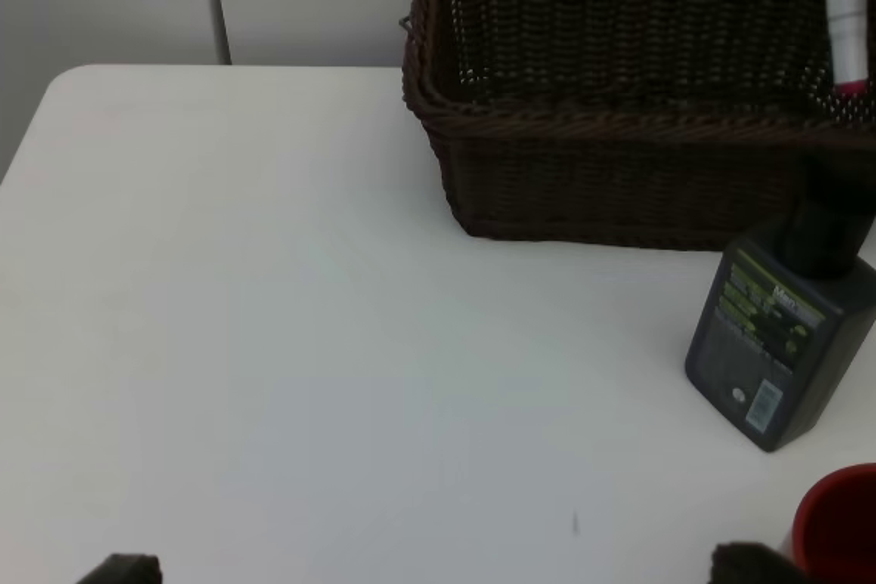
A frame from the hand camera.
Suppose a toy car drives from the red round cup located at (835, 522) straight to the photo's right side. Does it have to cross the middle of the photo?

No.

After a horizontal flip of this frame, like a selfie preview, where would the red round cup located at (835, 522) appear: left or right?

Left.

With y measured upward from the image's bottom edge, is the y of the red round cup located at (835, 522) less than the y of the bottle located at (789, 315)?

Yes.

